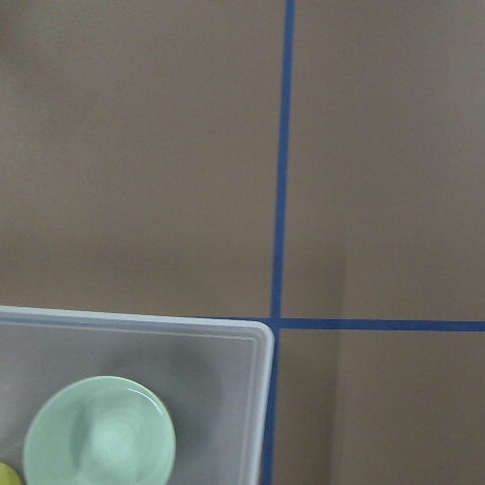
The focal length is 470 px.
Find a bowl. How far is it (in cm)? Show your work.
Pixel: (102, 431)
Endpoints: (28, 430), (173, 430)
Size in pixels = 173 - 28 = 145 px
Physical size ≈ 12.0 cm
Distance from the camera = focal length × physical size / size in pixels = 470 × 12.0 / 145 = 38.9 cm
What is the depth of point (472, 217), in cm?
48.4
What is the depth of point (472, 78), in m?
0.510
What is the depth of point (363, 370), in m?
0.452
